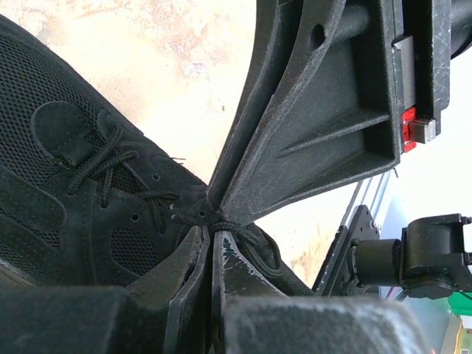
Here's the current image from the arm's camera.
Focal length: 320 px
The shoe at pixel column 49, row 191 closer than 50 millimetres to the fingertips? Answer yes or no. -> No.
